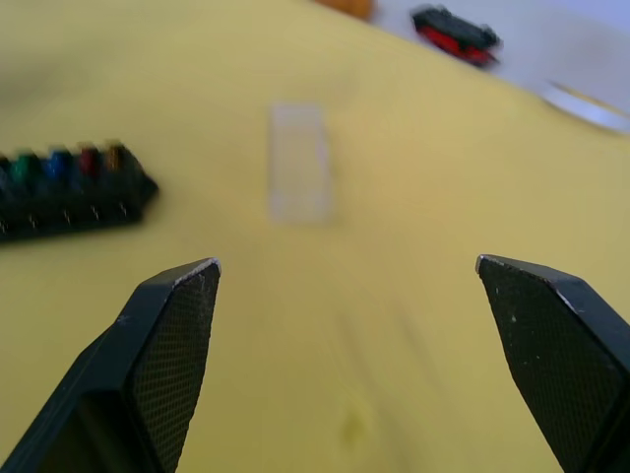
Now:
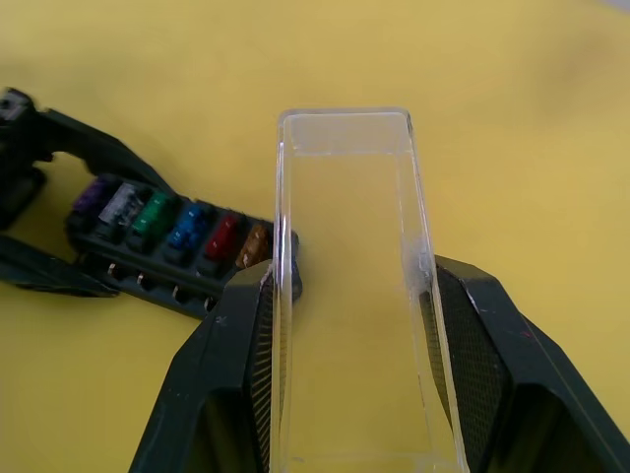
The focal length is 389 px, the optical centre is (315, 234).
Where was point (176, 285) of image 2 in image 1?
[40, 217]
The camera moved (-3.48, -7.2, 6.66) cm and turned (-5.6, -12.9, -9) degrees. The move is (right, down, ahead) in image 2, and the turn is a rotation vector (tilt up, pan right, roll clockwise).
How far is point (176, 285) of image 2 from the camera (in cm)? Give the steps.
Same point in image 1: (40, 217)
Lens distortion: small
Without the rotation = (40, 217) rotated by (5.6, 12.9, 9) degrees = (160, 151)
Disparity in y = 151 - 285 = -134 px
Pixels from centre = 151 - 234 = -83 px
Depth = (focal length * move down - pixels from centre * move ahead) / disparity = (389 * (-7.2) - (-83) * 6.66) / (-134) = (-2800.8 - (-552.78)) / (-134) = -2248.02 / (-134) = 16.8 cm
